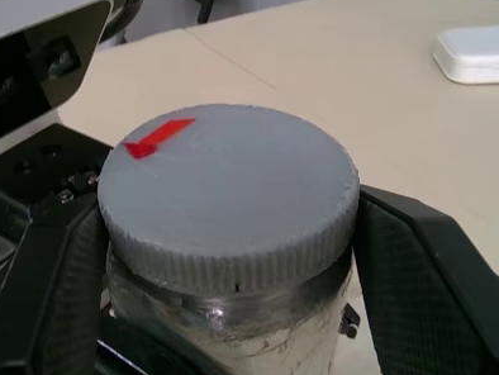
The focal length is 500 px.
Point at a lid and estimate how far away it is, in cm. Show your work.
Position in the image: (227, 199)
Opposite edges: (99, 200), (357, 200)
Apparent size = 357 − 99 = 258 px
Actual size ≈ 4.6 cm
Distance from the camera = focal length × actual size ÷ apparent size = 500 × 4.6 ÷ 258 = 8.9 cm
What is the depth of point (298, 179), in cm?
9.2
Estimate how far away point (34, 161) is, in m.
0.141
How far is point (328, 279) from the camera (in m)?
0.089
